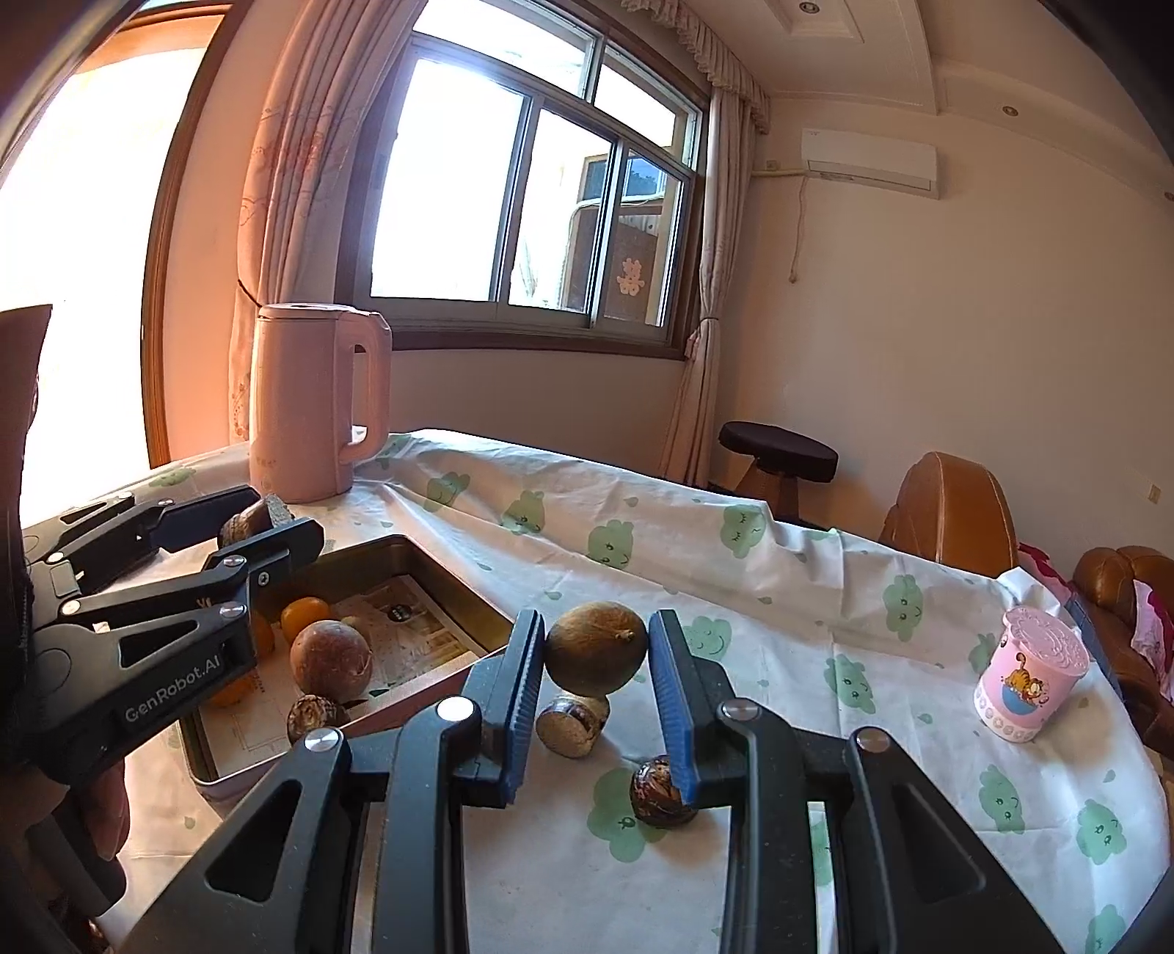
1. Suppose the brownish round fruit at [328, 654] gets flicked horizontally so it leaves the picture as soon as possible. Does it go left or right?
left
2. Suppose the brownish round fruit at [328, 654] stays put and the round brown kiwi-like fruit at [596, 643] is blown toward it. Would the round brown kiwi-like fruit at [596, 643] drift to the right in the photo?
no
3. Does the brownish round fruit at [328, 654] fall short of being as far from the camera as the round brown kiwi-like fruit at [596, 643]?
no
